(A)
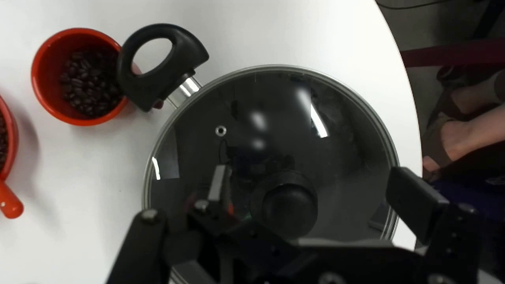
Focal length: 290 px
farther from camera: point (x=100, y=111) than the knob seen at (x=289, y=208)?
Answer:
yes
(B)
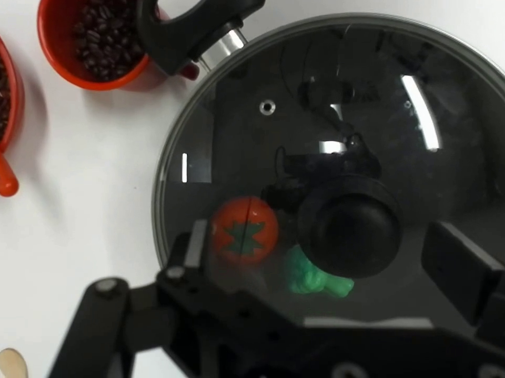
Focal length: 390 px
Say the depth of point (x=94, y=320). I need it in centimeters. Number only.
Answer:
9.4
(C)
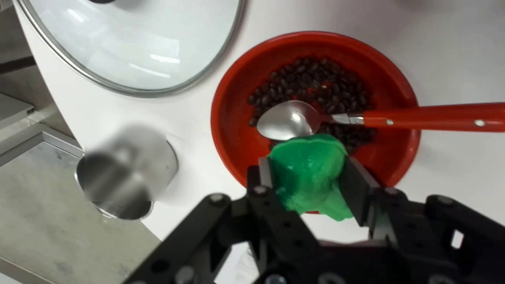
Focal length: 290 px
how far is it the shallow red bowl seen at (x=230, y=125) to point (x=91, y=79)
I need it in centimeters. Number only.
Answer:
17.7
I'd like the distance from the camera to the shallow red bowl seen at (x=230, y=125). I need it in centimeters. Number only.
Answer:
27.4
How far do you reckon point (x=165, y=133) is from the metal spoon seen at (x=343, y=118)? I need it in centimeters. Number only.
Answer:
20.9
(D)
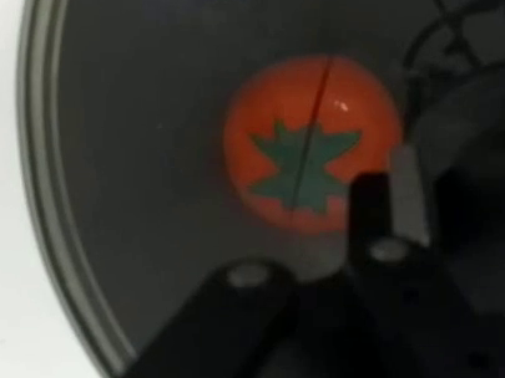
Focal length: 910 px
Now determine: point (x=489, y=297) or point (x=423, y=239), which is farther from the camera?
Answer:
point (x=489, y=297)
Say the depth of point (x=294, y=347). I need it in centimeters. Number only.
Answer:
11.5
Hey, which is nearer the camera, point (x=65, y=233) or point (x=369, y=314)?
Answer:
point (x=369, y=314)
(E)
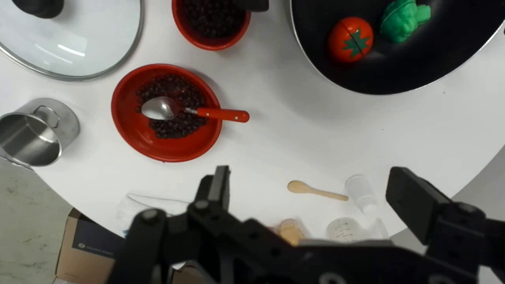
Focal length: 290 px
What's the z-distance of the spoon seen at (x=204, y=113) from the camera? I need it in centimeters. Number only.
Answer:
42.3
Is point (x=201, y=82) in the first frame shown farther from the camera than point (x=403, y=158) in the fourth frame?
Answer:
yes
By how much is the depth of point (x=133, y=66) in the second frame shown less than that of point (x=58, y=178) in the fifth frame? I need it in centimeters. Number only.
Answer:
24.0
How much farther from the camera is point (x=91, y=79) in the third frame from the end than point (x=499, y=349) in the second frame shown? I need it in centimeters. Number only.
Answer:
24.3
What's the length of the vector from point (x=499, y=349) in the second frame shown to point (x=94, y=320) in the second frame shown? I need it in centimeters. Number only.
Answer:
9.1
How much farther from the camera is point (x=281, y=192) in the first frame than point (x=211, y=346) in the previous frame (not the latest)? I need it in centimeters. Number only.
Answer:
12.7
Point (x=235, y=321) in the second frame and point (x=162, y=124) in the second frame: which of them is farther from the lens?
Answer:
point (x=162, y=124) in the second frame
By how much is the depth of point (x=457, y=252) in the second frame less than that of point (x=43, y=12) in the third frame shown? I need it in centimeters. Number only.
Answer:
16.4
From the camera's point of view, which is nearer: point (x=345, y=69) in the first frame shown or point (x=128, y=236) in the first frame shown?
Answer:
point (x=128, y=236) in the first frame shown
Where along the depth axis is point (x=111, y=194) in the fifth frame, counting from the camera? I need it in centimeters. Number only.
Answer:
58.0
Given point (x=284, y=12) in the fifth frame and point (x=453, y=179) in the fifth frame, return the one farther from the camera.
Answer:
point (x=453, y=179) in the fifth frame
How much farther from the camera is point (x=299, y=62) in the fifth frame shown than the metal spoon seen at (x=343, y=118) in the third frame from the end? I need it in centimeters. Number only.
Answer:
21.1
